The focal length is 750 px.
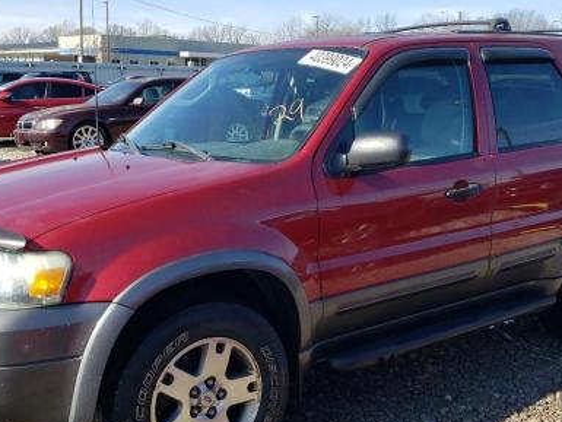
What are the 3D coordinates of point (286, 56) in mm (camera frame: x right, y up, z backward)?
(29, 820, -4024)

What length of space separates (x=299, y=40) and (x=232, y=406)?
7.03ft

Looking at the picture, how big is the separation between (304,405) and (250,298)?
3.19 feet

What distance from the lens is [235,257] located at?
2949 millimetres

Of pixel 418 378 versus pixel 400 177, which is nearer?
pixel 400 177

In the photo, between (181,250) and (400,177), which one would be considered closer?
(181,250)

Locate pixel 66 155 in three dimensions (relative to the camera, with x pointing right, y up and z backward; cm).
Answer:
(-116, 30, -404)

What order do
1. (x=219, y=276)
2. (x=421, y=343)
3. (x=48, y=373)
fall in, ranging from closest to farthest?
(x=48, y=373) → (x=219, y=276) → (x=421, y=343)

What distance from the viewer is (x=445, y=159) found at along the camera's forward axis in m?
3.83

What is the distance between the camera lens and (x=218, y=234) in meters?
2.95

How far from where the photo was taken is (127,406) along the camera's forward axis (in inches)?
109

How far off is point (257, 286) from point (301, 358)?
39 centimetres

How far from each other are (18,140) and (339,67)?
11946 mm

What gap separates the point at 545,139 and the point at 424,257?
1.25m

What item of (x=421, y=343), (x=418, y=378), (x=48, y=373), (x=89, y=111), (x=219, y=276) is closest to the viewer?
(x=48, y=373)

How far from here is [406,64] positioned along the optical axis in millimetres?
3814

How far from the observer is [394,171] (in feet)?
11.7

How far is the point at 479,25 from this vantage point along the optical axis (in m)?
4.95

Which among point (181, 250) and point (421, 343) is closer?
point (181, 250)

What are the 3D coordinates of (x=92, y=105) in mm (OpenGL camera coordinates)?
(-3603, 2004, -14300)

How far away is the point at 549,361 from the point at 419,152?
1785 mm

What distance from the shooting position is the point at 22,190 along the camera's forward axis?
10.3ft

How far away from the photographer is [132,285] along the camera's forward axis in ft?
8.84
